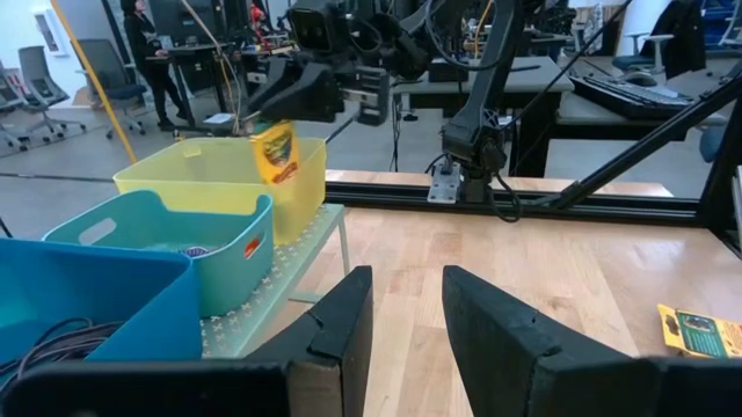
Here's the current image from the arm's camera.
- the yellow-and-green crayon box near (276,151) left or right of hand: left
- the yellow-and-green crayon box near (276,151) approach depth from the gripper tips (cm): 24.8
